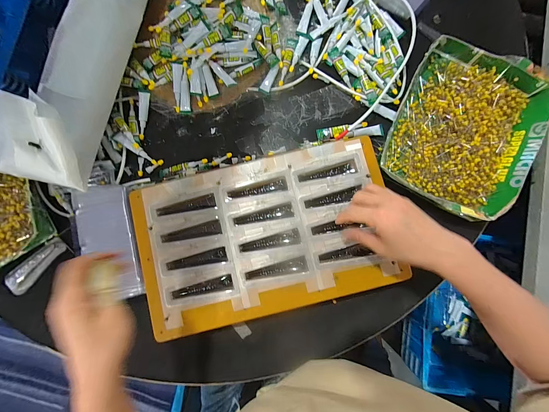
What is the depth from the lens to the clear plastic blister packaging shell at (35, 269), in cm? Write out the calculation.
Edge pixels: (9, 290), (62, 240)
Physical size parallel to the image plane ~ 11.7 cm
Size in pixels = sqrt((62 - 9)**2 + (290 - 240)**2) = 73 px
Focal length ~ 250 px
Depth = focal length * physical size / size in pixels = 250 * 11.7 / 73 = 40.1 cm
